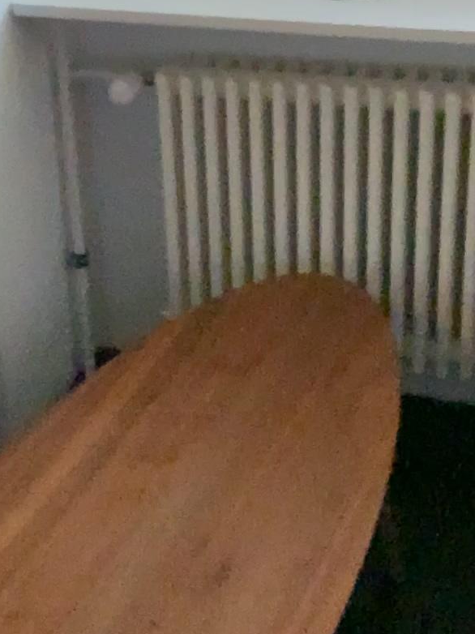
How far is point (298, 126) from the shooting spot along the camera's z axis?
2.45 m

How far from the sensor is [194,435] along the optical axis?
2011 millimetres

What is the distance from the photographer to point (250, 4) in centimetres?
227

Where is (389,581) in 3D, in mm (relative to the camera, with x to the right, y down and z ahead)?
(260, 451, 2314)

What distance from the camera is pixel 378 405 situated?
2.07 m

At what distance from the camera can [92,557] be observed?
176 centimetres

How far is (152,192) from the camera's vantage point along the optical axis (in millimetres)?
2672

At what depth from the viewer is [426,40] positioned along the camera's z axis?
88.2 inches

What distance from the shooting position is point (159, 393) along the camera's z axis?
211cm

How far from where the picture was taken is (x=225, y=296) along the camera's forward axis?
2.48 m
